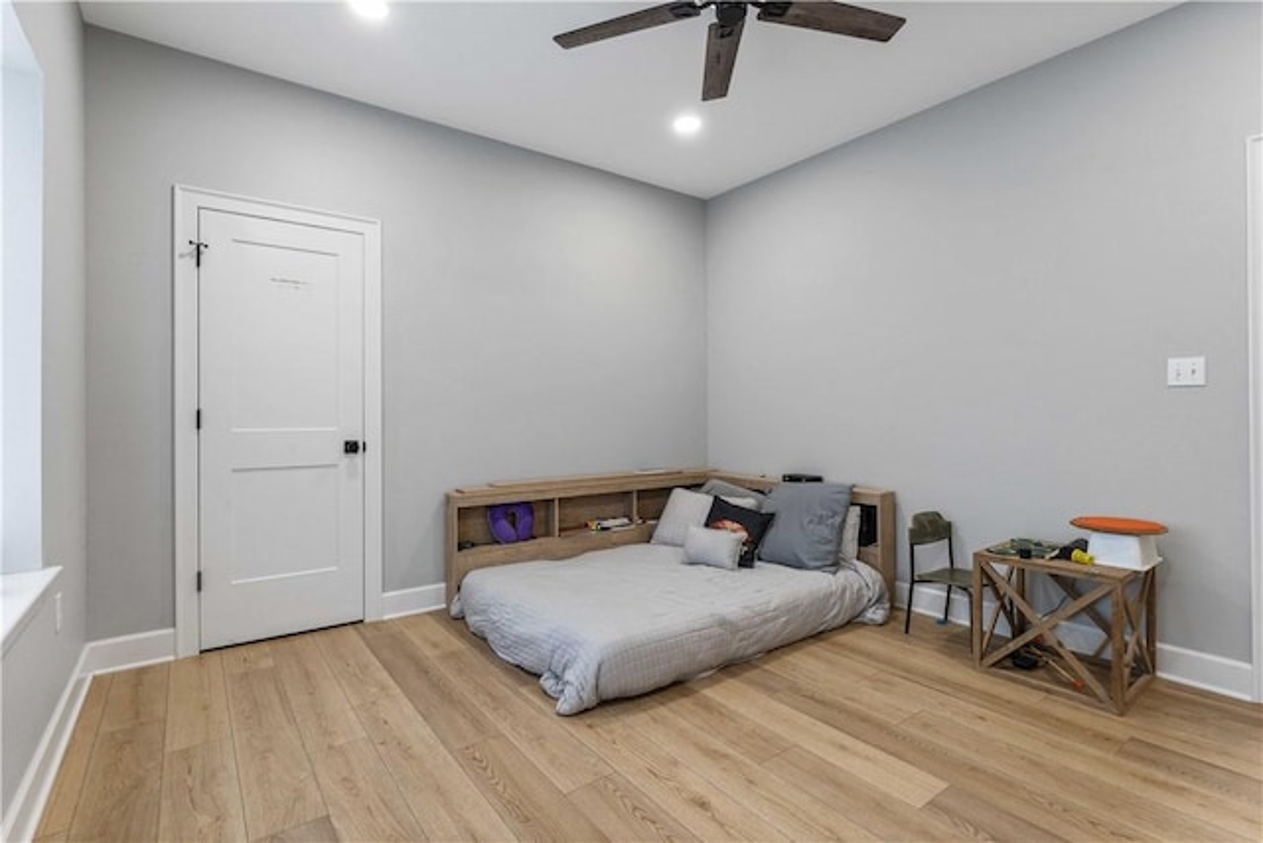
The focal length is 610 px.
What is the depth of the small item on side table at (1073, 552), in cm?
262.7
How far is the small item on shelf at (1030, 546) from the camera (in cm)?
278.1
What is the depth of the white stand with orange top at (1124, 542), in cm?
249.4
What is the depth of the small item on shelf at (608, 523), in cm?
418.4
